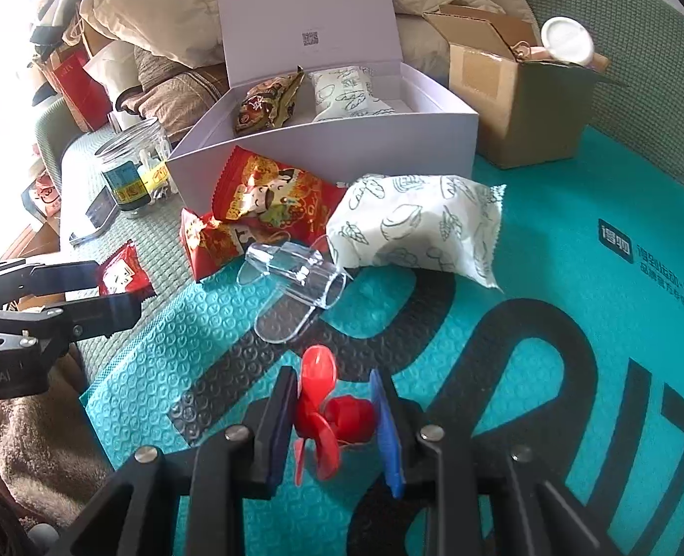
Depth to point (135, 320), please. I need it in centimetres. 12.3
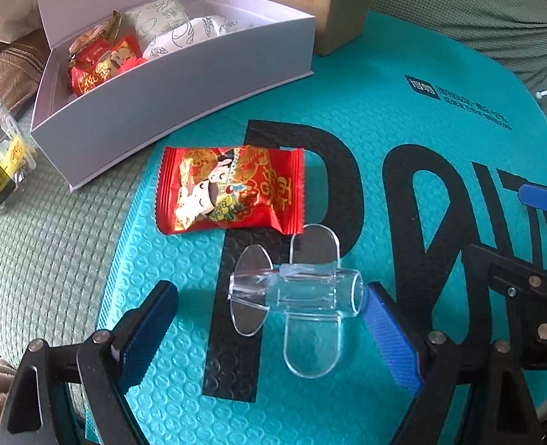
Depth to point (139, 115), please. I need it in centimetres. 13.9
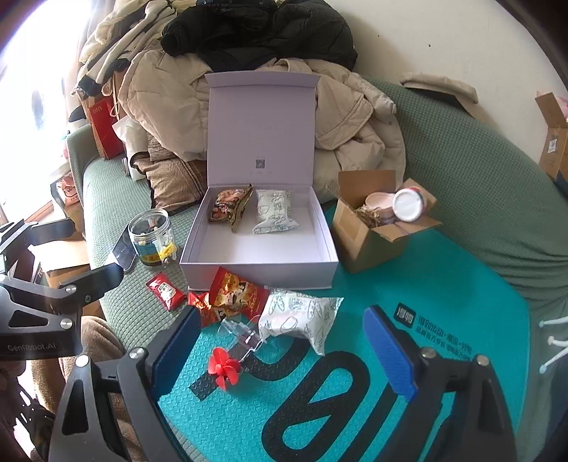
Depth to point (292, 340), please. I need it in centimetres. 27.3
